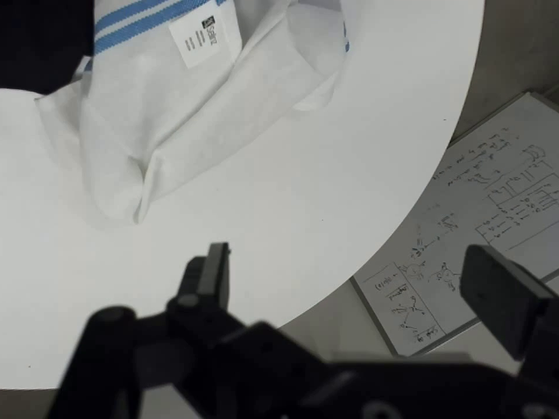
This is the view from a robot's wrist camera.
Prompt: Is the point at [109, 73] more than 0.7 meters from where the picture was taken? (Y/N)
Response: N

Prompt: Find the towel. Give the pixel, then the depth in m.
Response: [164, 111], 0.444 meters

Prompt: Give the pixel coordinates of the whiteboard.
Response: [508, 215]

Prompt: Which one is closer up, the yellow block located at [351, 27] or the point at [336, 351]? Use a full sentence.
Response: The camera can't see the yellow block from here.

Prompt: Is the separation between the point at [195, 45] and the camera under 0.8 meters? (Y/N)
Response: Y

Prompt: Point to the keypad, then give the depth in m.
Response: I can't find the keypad in this picture.

